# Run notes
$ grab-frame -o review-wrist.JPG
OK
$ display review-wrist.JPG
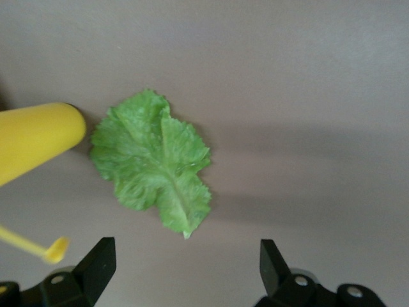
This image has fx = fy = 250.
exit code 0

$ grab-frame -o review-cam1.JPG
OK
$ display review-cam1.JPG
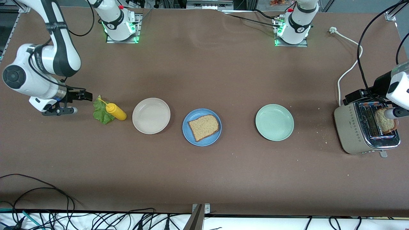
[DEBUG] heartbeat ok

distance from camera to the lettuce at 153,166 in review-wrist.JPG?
25.6 centimeters

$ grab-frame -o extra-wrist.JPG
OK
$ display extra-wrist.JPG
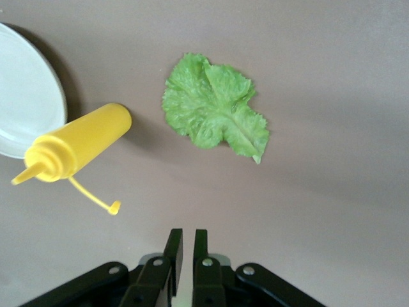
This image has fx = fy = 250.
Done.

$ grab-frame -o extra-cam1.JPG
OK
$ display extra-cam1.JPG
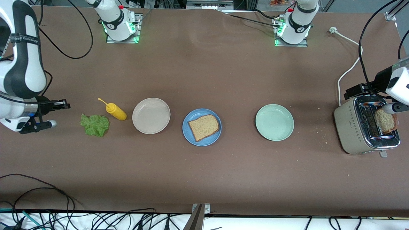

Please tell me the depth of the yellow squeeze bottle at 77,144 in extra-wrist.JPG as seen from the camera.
24.4 centimeters

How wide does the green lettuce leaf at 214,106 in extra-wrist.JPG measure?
14.1 centimeters

